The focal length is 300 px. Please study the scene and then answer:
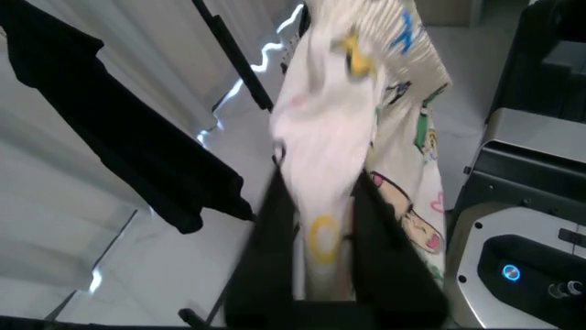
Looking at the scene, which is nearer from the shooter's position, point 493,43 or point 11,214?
point 11,214

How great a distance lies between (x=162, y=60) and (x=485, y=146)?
1.308 meters

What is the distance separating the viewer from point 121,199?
1446 mm

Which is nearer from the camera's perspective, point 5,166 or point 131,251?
point 5,166

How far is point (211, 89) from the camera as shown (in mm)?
1638

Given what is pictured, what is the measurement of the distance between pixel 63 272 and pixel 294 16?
1899 mm

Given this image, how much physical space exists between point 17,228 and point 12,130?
1.300 ft

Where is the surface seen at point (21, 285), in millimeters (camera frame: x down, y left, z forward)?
(487, 1116, 1207)

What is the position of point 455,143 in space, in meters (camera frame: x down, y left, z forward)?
(-0.087, -0.607, 1.108)

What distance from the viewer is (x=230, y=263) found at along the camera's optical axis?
3.961 feet

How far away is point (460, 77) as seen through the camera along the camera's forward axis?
1240 mm

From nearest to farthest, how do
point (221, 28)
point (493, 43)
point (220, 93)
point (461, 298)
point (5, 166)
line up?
point (461, 298) → point (221, 28) → point (5, 166) → point (493, 43) → point (220, 93)

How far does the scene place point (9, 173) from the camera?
1060mm

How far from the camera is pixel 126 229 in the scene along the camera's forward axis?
1486 mm

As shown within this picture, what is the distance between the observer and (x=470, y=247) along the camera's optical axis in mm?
312

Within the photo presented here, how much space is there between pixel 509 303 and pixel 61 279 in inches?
63.83

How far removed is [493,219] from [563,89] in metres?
0.188

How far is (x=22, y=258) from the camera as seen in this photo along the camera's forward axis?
3.831 ft

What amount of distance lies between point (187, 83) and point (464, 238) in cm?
140.0

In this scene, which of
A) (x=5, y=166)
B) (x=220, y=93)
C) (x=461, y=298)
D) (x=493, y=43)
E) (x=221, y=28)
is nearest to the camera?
(x=461, y=298)

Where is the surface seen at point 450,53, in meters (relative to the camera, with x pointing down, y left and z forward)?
(-0.503, -0.702, 1.314)

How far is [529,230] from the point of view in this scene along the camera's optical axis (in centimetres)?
30.6

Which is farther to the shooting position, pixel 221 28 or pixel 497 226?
pixel 221 28
